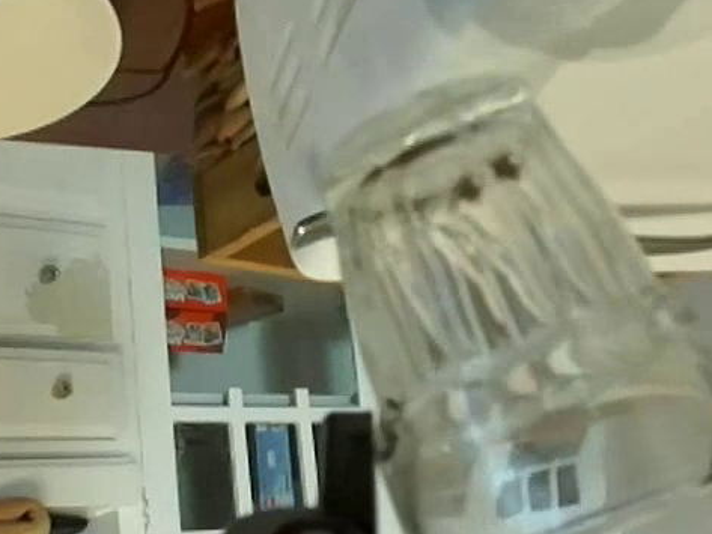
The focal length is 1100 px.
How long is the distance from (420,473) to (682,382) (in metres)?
0.04

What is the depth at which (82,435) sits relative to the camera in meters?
1.64

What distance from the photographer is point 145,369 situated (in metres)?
1.74

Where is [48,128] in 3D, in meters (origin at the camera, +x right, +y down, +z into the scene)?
(-0.182, -0.081, 0.661)

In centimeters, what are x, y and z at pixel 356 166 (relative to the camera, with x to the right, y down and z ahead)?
(0.0, -1.6, 17.4)

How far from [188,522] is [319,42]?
1.55 m

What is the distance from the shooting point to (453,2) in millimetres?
210

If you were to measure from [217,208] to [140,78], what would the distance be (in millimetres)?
108

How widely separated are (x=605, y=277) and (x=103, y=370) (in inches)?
63.24

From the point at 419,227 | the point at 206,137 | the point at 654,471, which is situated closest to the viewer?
the point at 654,471

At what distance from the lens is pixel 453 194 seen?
0.542 ft

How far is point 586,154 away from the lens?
0.27 meters

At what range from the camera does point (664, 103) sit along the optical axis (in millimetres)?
245

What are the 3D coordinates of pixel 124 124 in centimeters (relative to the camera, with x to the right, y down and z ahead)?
(-13.7, -8.3, 65.8)

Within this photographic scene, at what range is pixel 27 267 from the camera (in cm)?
168.3

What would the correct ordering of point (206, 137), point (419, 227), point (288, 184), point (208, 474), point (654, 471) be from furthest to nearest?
point (208, 474) → point (206, 137) → point (288, 184) → point (419, 227) → point (654, 471)

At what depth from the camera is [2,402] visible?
1.59 metres

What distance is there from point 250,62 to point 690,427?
23.8cm

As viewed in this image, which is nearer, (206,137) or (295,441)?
(206,137)

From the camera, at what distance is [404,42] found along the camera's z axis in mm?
228

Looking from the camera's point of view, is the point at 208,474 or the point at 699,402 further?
the point at 208,474

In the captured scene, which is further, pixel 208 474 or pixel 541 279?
pixel 208 474
